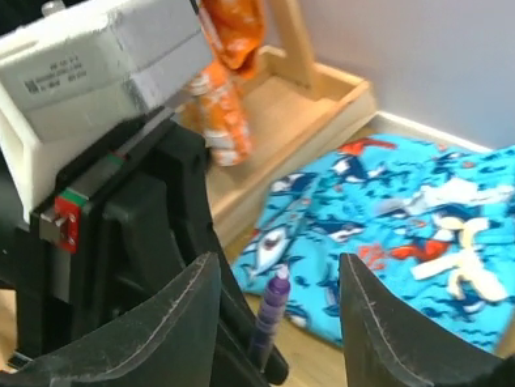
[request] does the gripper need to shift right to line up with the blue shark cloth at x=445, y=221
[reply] Yep
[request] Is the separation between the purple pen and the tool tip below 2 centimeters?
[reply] Nope
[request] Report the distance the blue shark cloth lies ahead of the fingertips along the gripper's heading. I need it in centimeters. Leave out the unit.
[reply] 23.5
